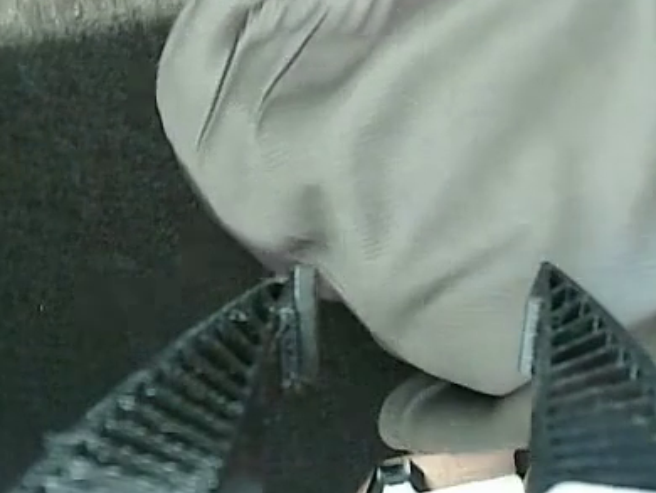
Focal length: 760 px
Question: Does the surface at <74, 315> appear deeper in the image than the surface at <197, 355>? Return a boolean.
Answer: True

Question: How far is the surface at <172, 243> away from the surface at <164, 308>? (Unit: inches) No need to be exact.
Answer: My estimate is 1 inch.

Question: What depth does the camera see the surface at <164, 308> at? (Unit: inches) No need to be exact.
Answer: Somewhere near 10 inches.

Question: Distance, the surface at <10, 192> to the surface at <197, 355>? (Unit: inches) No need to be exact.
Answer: roughly 6 inches

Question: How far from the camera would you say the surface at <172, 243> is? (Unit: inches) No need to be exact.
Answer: It's roughly 9 inches from the lens.

